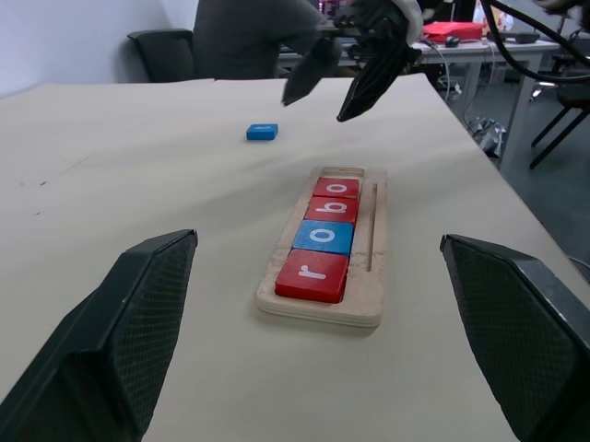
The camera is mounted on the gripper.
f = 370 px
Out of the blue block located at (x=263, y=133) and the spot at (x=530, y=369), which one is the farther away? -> The blue block located at (x=263, y=133).
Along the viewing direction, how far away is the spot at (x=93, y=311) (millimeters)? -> 61 mm.
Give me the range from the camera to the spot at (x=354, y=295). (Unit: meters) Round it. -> 0.18 m.
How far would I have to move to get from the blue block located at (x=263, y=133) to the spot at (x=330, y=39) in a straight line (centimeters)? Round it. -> 13 cm.
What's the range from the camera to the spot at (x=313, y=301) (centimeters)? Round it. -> 18 cm.
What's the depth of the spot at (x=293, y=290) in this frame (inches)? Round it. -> 7 in.
